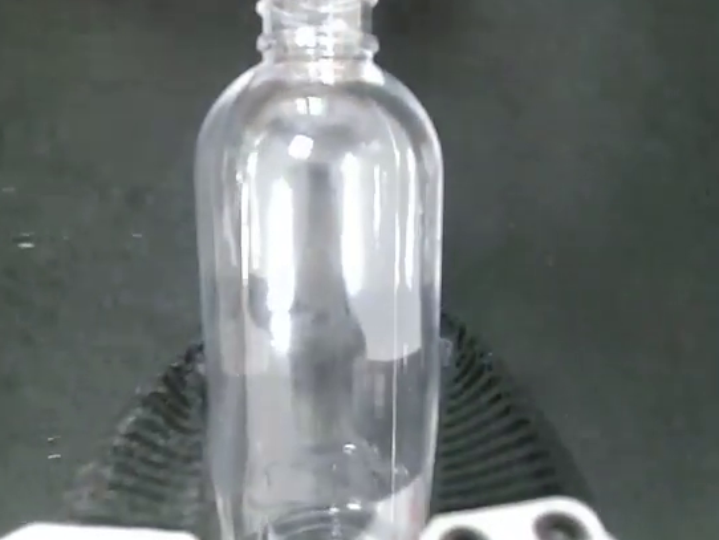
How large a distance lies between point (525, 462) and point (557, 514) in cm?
1.1

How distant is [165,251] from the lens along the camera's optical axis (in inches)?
5.88

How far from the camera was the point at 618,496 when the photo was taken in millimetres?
178

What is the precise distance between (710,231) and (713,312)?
0.023 metres

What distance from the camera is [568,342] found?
0.163 meters

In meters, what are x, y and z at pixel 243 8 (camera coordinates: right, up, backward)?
(-0.026, 0.060, -0.137)

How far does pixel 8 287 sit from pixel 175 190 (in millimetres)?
49

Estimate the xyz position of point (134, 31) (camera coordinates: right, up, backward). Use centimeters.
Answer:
(-5.1, 5.4, -13.6)

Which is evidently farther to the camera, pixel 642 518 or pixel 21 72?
pixel 642 518

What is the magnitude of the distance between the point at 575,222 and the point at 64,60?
0.128 m

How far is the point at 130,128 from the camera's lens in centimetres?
14.1

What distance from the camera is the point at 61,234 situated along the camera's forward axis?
147mm

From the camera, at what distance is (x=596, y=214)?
15.4cm

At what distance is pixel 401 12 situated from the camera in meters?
0.140

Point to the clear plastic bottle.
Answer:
[320, 243]

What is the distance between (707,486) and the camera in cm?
17.9
